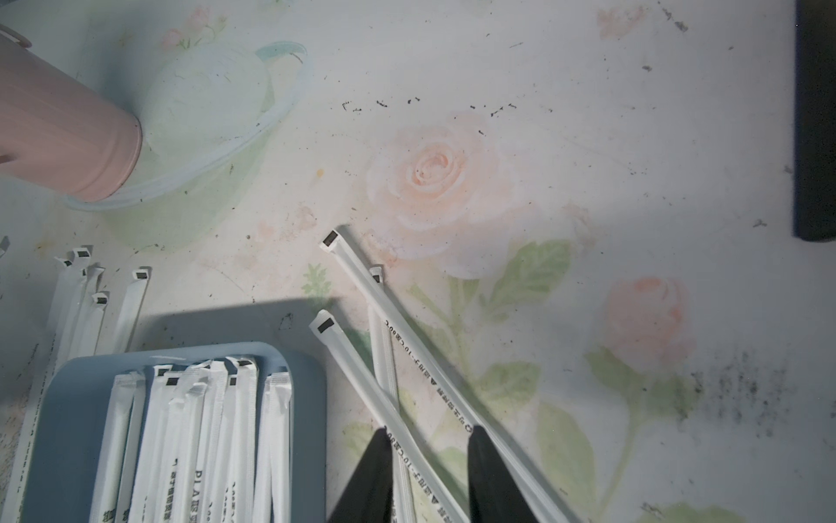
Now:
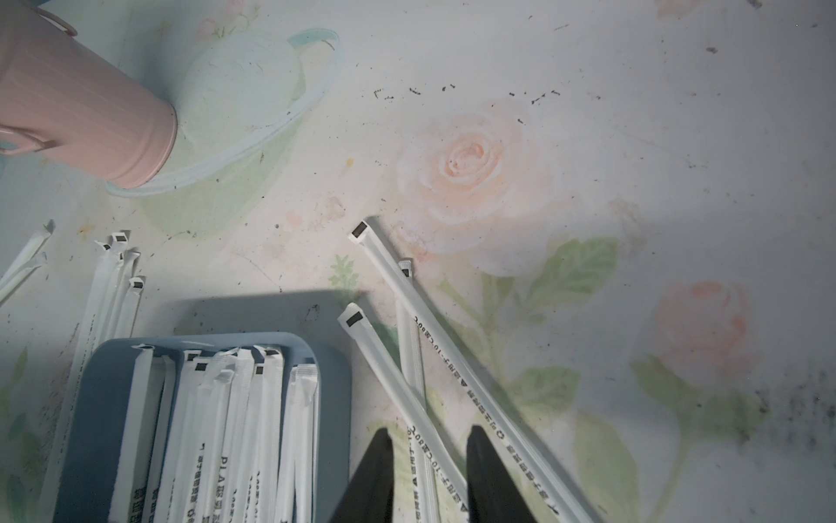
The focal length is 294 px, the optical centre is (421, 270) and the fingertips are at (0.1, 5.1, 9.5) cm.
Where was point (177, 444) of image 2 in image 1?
[149, 461]
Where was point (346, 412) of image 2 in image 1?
[322, 418]
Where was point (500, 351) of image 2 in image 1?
[467, 349]
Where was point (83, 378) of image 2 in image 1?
[45, 401]
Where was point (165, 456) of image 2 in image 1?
[136, 475]
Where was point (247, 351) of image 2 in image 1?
[219, 363]
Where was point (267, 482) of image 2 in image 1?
[243, 493]
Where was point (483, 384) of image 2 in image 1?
[452, 382]
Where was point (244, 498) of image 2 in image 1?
[220, 510]
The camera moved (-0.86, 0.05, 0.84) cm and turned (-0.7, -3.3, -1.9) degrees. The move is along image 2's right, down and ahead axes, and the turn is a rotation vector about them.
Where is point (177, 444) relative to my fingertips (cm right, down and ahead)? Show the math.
In image 1: (149, 461)
Lens distortion: small
Corrected for the turn = (149, 461) rotated by (0.7, 3.3, 1.9) degrees = (175, 438)
Shift in y = 438 − 444 = -6 px, too small to triangulate
Depth ≈ 20.4 cm
Right of the camera ≈ -17.0 cm
Down from the camera ≈ 11.2 cm
Offset = (right, down, depth) − fingertips = (-17.0, 11.2, 20.4) − (0.1, 5.1, 9.5) = (-17.1, 6.1, 10.9) cm
Would closing now pinch that exact spot? no
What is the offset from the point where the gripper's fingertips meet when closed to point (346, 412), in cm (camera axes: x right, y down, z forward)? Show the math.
In image 1: (322, 418)
Lens distortion: small
Corrected for the turn = (322, 418) rotated by (0.7, 3.3, 1.9) degrees = (336, 408)
Shift in x = 336 − 346 = -10 px
Pixels from centre = 336 − 421 = -85 px
Depth = (focal length × move right − pixels from centre × move ahead) ÷ shift = (294 × (-0.86) − (-85) × 0.84) ÷ (-10) = (-252.84 − (-71.4)) ÷ (-10) = -181.44 ÷ (-10) = 18.1 cm
Right of the camera ≈ -4.6 cm
Down from the camera ≈ 8.2 cm
Offset = (right, down, depth) − fingertips = (-4.6, 8.2, 18.1) − (0.1, 5.1, 9.5) = (-4.7, 3.1, 8.6) cm
Would closing now pinch that exact spot? no
